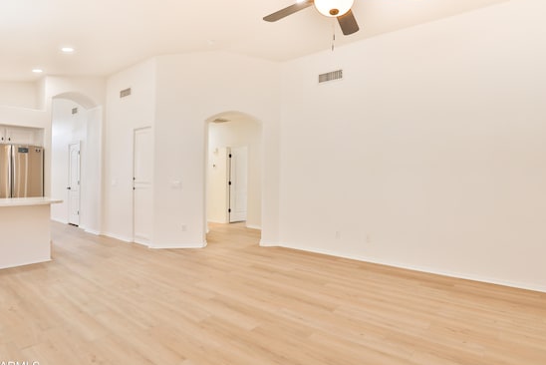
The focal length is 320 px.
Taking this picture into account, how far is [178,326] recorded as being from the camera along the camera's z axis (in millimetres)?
2808

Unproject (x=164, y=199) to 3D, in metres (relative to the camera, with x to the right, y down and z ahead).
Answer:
(-1.91, 0.30, 5.73)

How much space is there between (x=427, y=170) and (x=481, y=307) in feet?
6.09

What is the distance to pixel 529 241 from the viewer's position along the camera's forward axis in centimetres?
361

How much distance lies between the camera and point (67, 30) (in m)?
4.67

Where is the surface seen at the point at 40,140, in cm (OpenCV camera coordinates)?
(-481, -89, 676)

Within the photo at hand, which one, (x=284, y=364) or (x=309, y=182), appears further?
(x=309, y=182)

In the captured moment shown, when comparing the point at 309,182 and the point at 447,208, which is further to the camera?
the point at 309,182

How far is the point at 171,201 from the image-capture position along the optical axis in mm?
5734

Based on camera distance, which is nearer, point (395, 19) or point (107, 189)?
point (395, 19)

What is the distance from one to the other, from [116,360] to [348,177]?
12.7 feet

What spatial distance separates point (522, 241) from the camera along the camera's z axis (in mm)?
3648

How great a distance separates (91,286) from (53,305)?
1.76 feet

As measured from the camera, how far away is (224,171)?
8.92m

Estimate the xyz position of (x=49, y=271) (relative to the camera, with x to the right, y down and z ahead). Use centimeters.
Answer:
(-300, 119, 443)

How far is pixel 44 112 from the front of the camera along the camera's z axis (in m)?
6.68

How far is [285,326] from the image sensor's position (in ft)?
9.16

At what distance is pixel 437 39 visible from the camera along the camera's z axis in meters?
4.19

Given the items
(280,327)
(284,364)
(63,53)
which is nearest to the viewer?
(284,364)

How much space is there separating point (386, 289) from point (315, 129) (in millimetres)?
2901

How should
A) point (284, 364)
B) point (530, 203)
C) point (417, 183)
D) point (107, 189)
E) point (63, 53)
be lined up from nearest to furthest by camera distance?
1. point (284, 364)
2. point (530, 203)
3. point (417, 183)
4. point (63, 53)
5. point (107, 189)

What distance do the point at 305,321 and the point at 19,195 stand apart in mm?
6562

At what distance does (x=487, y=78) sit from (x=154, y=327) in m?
4.62
